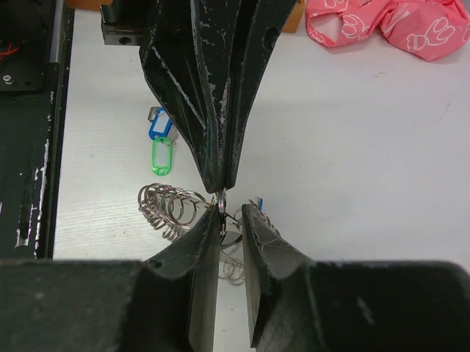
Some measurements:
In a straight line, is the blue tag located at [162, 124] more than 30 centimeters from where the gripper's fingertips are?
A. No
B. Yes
A
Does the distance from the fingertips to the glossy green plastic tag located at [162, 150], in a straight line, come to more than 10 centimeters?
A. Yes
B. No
A
